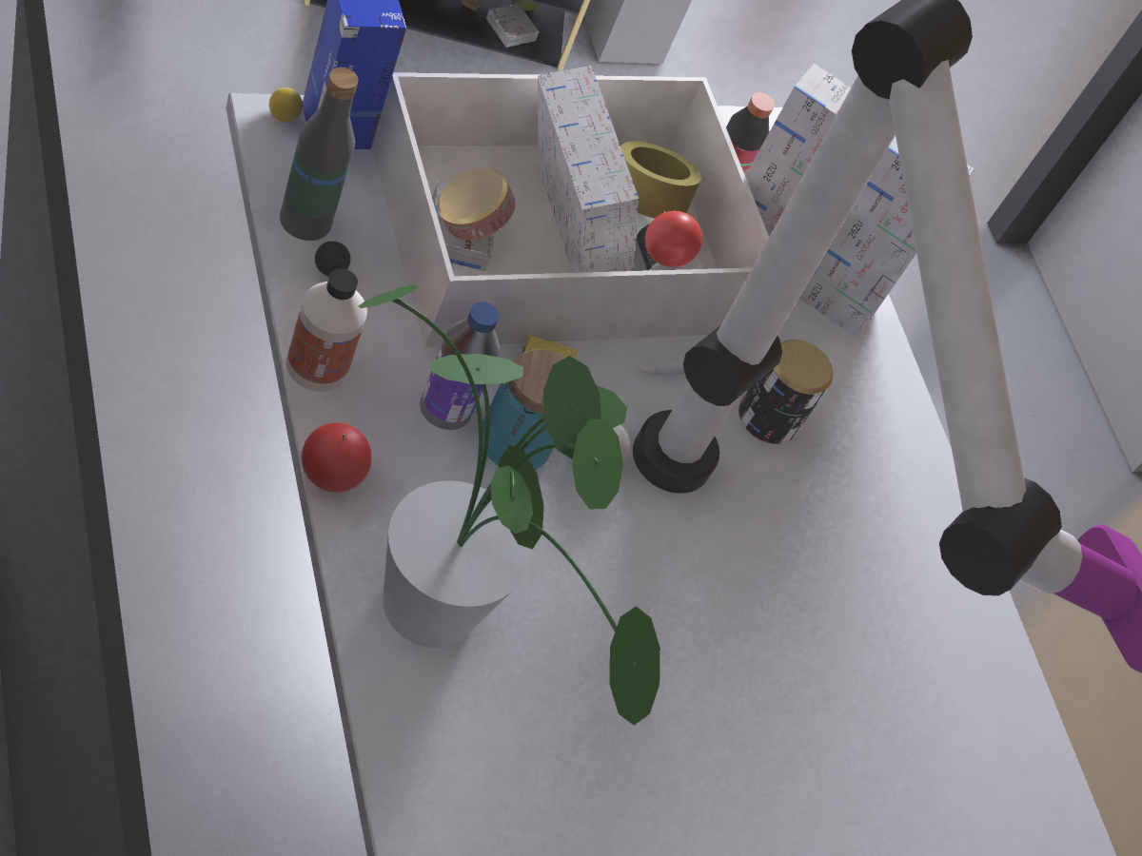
Please determine whether the can at [786, 393] is closer to the camera than the spot at [334, 740]. Answer yes or no. Answer: Yes.
Compute the depth of the box at [362, 50] in camera coordinates. Answer: 2.02 m.
Depth-wise, the spot at [462, 68] or the bottle at [457, 397]: which comes first? Answer: The bottle at [457, 397].
Please tell me the depth of the spot at [112, 40] as seen from the camera. Answer: 3.36 m.
